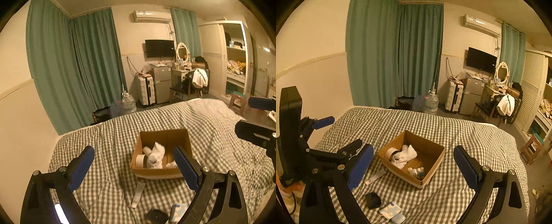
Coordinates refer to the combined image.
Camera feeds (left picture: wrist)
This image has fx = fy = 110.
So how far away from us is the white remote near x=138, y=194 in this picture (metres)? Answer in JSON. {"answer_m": 0.33}
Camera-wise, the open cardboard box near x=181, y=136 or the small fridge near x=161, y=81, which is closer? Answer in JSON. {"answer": "open cardboard box"}
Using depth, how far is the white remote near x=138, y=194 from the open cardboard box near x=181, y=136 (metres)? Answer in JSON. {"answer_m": 0.32}
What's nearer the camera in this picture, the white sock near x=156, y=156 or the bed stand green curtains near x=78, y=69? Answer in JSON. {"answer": "white sock"}
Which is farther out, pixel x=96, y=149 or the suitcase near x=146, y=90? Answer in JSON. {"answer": "suitcase near x=146, y=90"}
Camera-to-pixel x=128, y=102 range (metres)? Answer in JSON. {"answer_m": 1.88}
